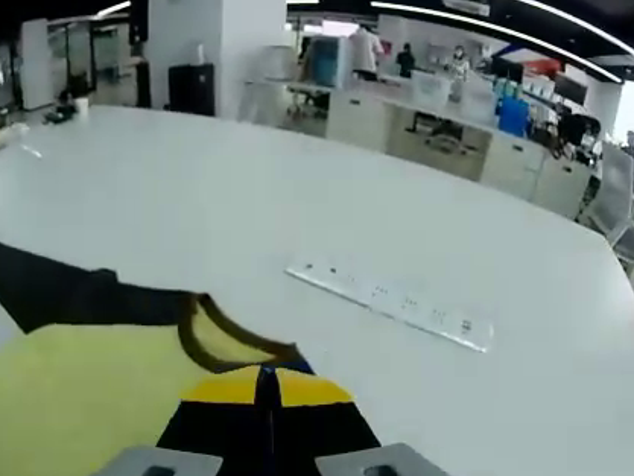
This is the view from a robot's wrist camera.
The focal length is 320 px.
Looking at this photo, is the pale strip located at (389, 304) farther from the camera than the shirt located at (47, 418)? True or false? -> true
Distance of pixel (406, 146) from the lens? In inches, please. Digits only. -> 149
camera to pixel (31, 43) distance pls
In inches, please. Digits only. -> 124
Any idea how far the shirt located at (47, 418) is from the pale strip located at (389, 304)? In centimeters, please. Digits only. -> 41
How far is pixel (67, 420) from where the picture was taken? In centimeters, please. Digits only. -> 19
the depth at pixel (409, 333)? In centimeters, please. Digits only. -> 36
